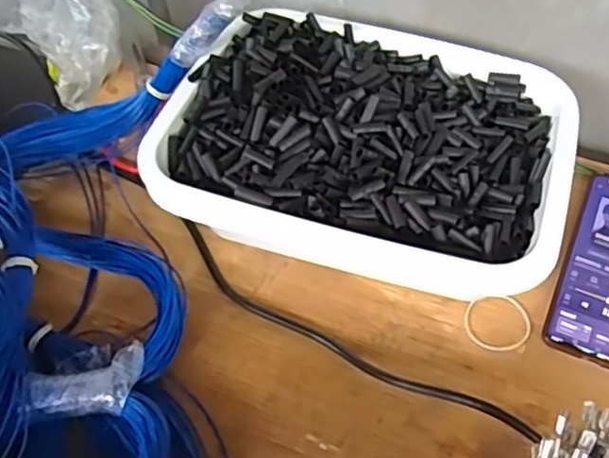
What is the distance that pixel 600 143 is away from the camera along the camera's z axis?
619 millimetres

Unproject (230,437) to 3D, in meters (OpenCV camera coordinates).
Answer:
(-0.046, 0.135, 0.458)

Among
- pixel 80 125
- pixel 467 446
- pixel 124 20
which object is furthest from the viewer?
pixel 124 20

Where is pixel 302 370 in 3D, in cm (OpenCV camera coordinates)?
(0.0, 9.7, 47.8)

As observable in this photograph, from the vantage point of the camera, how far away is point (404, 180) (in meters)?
0.47

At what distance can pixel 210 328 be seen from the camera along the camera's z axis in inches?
19.92

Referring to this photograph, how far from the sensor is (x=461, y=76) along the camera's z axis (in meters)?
0.53

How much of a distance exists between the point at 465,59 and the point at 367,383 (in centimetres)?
26.8

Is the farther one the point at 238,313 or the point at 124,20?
the point at 124,20

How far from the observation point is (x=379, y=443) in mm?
447

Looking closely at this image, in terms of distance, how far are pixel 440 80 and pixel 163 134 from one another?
21.8cm

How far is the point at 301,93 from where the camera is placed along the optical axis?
50.3 centimetres

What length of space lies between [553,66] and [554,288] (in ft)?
0.72

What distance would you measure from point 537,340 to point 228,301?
0.741 feet

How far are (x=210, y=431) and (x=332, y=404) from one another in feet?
0.27

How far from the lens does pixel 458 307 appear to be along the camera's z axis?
497mm

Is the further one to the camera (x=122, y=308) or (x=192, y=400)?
(x=122, y=308)

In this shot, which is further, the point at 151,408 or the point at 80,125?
the point at 80,125

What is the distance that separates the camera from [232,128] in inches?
19.74

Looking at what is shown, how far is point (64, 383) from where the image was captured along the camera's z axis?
447 mm

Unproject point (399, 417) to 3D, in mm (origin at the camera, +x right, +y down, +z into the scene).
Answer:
(64, 125, 456)

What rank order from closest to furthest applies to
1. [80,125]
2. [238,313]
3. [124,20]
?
[238,313]
[80,125]
[124,20]

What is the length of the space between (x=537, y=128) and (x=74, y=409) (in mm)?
370
